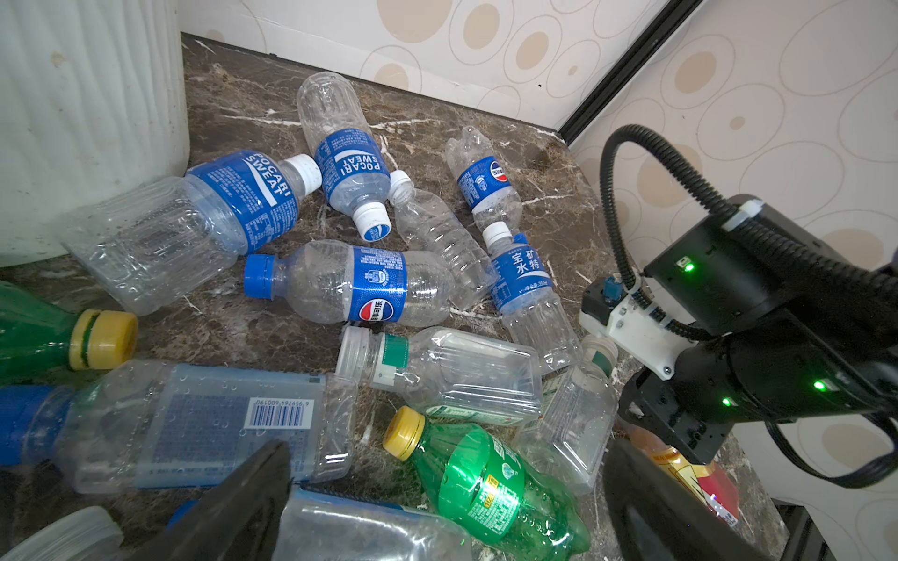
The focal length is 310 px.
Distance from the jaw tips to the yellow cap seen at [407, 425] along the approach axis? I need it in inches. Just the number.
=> 3.5
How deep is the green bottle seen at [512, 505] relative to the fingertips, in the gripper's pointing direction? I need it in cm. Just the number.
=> 6.1
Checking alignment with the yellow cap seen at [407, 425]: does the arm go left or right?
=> left
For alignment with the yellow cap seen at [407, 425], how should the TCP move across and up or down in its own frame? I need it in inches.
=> 0.9 to the left, 3.6 down
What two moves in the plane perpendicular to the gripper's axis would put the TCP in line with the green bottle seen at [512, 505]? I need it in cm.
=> 4.6 to the right, 12.9 down
